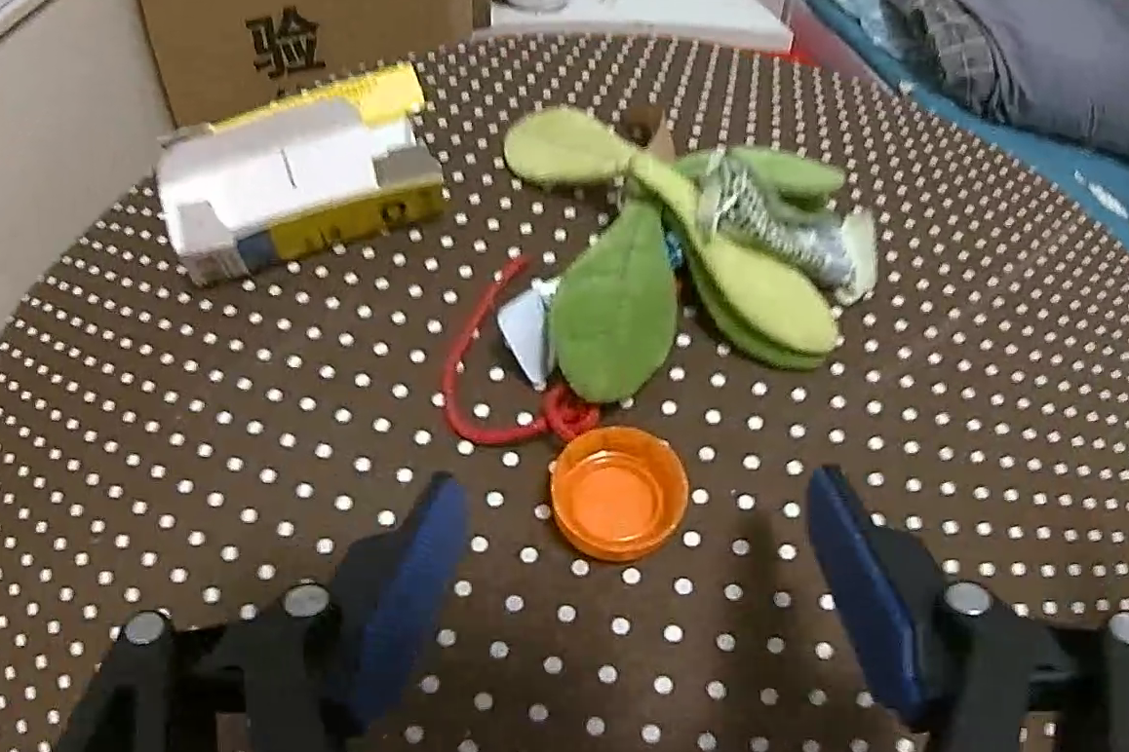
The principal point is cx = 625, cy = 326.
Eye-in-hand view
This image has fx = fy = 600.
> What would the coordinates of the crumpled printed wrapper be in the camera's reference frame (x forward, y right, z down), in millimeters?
(180, 47, -29)
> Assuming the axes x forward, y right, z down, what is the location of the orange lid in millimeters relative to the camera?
(138, -3, 39)
